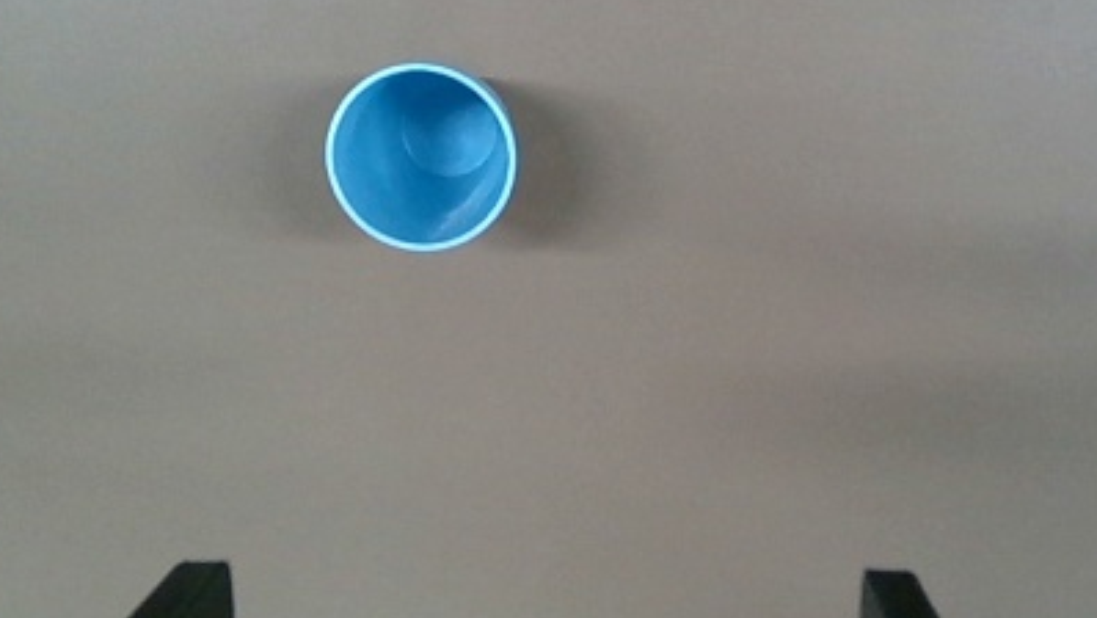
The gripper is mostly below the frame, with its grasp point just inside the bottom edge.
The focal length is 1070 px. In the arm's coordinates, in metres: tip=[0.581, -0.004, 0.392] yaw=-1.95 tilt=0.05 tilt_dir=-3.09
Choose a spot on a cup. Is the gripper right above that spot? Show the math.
Cup: pixel (423, 158)
Spot straight below the gripper: (584, 199)
Error right in the image ≈ -0.081 m
Error up in the image ≈ 0.023 m
Image right, in the arm's axes = (cos(yaw), sin(yaw)) = (cos(-1.95), sin(-1.95)) = (-0.370, -0.929)
Image up, in the arm's axes = (-sin(yaw), cos(yaw)) = (0.929, -0.370)
Move = error right * image right + error up * image up = -0.081 * (-0.370, -0.929) + 0.023 * (0.929, -0.370) = (0.051, 0.067) m
New position = tip + move = (0.581, -0.004) + (0.051, 0.067) = (0.632, 0.063) m
Distance to move = sqrt(0.051^2 + 0.067^2) = 0.084 m
Lined up (within 0.02 m)? 0.084 >= 0.02, so no
